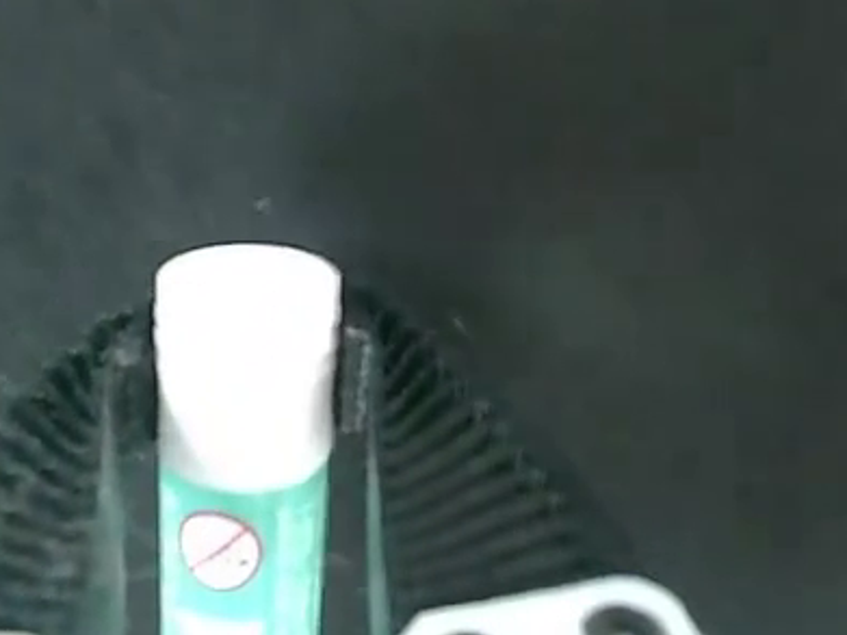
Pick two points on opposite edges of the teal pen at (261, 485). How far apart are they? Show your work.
Physical size ~ 2.1 cm
Edge pixels: (161, 485), (328, 485)
Size in the image = 328 - 161 = 167 px
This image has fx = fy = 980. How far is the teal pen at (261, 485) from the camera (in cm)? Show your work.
Distance from the camera = focal length * physical size / size in the image = 980 * 2.1 / 167 = 12.3 cm
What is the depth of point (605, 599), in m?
0.081
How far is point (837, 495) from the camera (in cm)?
17.3
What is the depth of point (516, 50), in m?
0.142
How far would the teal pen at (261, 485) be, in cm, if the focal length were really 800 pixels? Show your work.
Distance from the camera = focal length * physical size / size in the image = 800 * 2.1 / 167 = 10.1 cm
